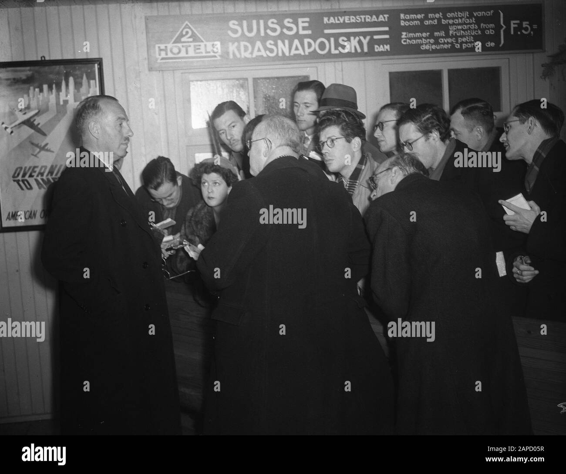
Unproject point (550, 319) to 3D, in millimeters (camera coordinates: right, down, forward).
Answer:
(1353, 419, 2541)

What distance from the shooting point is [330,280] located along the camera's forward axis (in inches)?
88.7

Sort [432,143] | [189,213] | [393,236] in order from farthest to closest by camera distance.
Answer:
[189,213] > [432,143] > [393,236]

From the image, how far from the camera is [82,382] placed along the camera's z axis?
8.16ft

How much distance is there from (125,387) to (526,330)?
1958mm

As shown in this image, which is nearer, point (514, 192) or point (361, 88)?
point (514, 192)

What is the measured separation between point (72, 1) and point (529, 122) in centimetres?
353

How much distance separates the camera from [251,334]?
2148 millimetres

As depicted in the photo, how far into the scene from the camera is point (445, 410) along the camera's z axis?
2166mm

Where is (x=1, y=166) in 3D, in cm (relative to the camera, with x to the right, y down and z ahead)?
(-233, -58, 415)

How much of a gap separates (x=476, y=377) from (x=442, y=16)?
10.6ft

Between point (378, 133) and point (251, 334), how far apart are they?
1914 mm

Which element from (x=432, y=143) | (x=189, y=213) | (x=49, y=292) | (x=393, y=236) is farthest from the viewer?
(x=49, y=292)

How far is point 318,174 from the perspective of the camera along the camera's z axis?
92.0 inches

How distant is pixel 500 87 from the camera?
431 centimetres

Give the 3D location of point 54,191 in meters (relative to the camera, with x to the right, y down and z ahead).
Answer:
(-1.12, -0.22, 2.45)

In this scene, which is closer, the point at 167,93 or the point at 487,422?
the point at 487,422

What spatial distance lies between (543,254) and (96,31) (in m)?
3.71

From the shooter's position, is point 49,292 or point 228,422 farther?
point 49,292

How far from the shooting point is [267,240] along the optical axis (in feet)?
6.98

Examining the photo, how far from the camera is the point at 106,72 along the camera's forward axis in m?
4.15

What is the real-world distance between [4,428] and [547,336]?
4.16m

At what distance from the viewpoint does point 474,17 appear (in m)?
4.20
